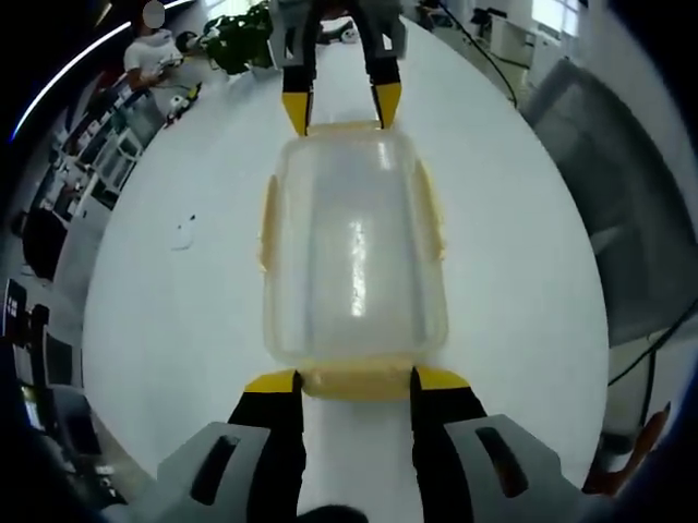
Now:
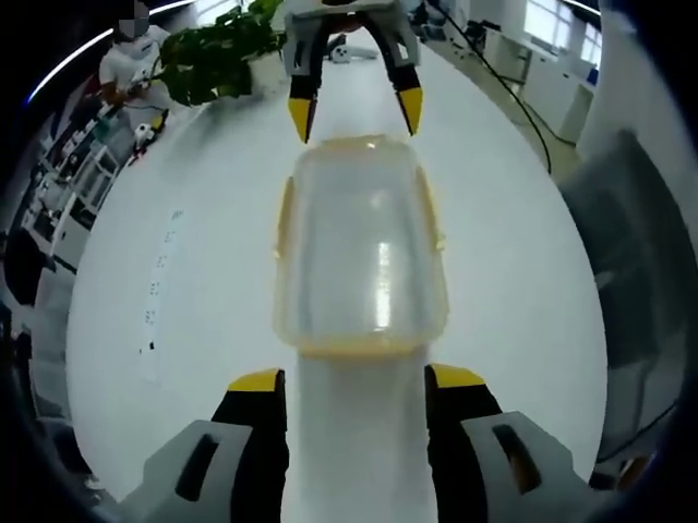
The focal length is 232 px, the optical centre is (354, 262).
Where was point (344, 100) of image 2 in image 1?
[351, 66]
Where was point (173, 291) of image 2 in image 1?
[219, 177]
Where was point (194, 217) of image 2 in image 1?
[239, 136]
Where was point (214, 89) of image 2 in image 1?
[246, 62]
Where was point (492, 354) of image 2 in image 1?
[457, 185]
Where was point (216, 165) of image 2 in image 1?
[255, 108]
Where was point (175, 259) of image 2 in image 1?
[221, 161]
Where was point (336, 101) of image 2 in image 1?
[345, 67]
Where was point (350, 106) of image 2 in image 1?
[356, 68]
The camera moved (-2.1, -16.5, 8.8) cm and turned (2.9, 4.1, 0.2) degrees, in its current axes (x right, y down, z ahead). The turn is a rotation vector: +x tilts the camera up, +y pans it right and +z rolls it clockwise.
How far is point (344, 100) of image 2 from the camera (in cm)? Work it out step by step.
Match in image 1: (351, 66)
Lens distortion: too large to triangulate
Depth ~ 36.3 cm
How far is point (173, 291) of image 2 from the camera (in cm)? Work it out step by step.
Match in image 1: (219, 177)
Lens distortion: too large to triangulate
Depth ~ 23.1 cm
